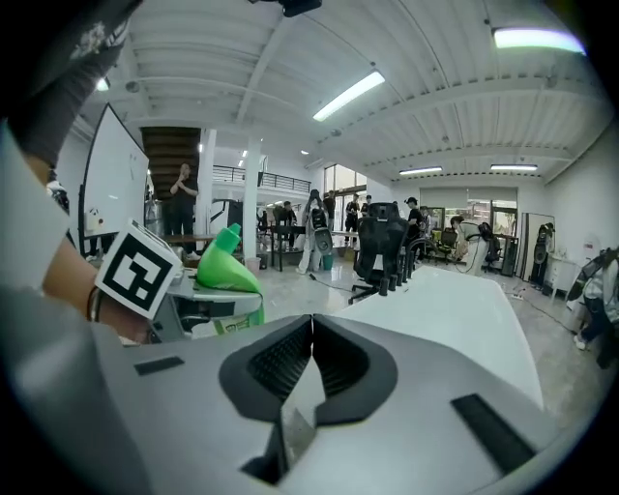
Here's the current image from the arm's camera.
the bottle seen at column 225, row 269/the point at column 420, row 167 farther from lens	the point at column 420, row 167
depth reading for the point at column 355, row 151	3.36 m
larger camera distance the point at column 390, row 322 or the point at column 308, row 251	the point at column 308, row 251
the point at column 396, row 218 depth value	1.28 m
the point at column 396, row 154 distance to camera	3.13 m
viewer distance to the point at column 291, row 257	3.28 m
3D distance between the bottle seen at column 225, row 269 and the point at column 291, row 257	3.13 m
